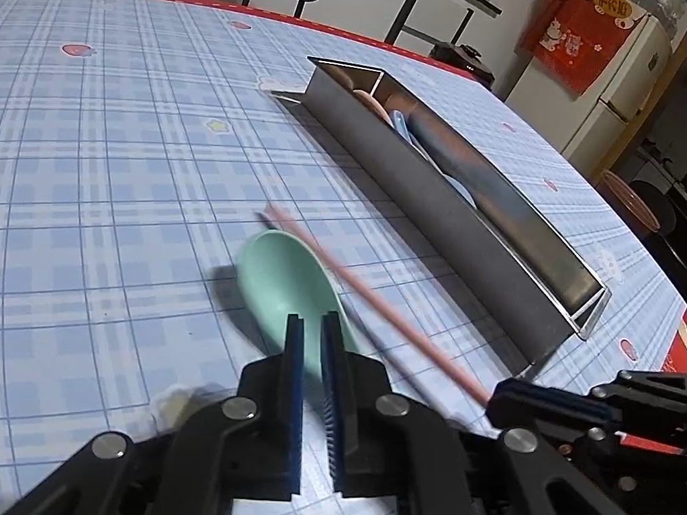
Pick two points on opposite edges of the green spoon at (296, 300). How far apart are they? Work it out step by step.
Real size ≈ 3.5 cm
Edge pixels: (258, 324), (329, 281)
Apparent size = sqrt((329 - 258)^2 + (324 - 281)^2) = 83 px
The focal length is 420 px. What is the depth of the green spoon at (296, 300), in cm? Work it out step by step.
Depth = focal length * real size / apparent size = 420 * 3.5 / 83 = 17.7 cm
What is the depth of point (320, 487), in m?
0.13
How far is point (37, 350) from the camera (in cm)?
12.0
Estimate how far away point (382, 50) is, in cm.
62.7
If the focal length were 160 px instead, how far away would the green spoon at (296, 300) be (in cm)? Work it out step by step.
Depth = focal length * real size / apparent size = 160 * 3.5 / 83 = 6.7 cm
